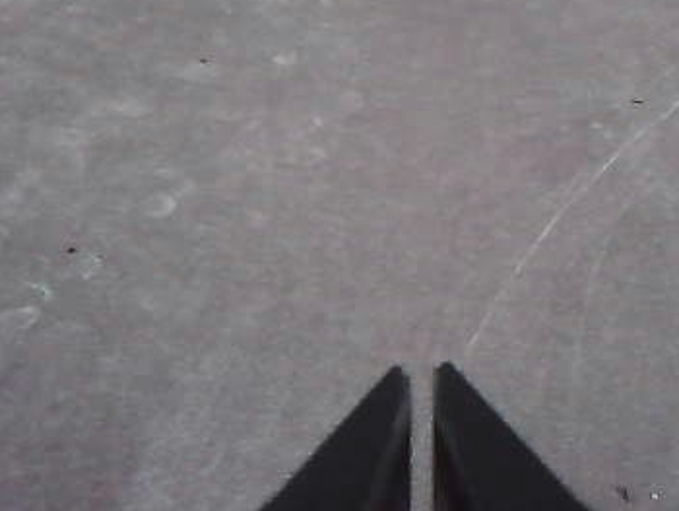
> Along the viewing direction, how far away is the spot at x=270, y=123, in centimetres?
40.4 cm or so.
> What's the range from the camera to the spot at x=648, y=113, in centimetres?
43.8 cm from the camera.
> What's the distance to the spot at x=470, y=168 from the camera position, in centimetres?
Maybe 38.6 cm.
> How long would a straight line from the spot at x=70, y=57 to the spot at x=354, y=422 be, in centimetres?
Close to 37.8 cm.
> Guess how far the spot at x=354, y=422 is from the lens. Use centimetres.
Its depth is about 10.6 cm.
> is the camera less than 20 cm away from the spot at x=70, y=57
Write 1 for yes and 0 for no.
0
